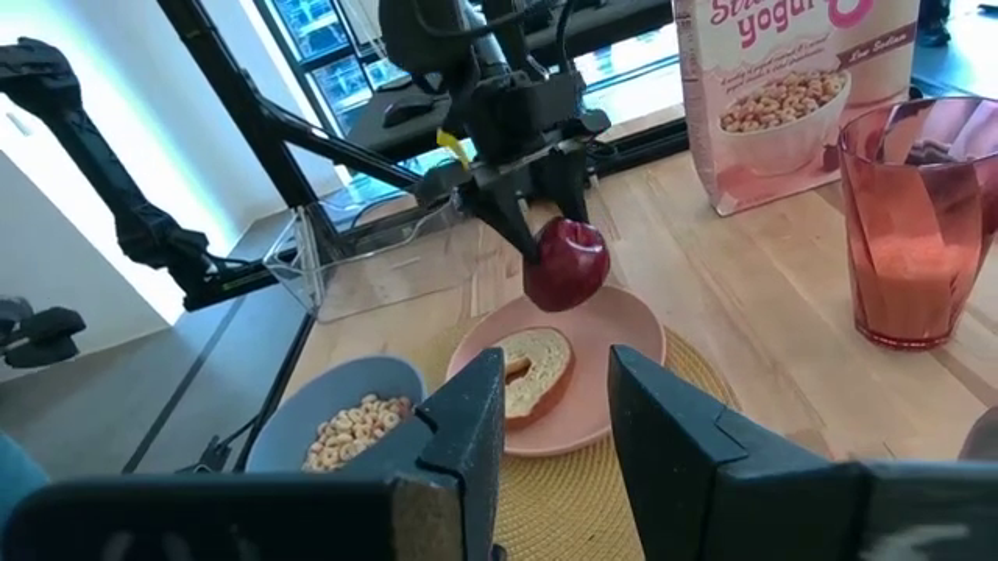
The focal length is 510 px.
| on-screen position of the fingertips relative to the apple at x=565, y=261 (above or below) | below |
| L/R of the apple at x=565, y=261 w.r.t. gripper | right |
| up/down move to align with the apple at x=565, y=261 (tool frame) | 0.072 metres down |
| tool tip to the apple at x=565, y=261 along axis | 0.294 metres |
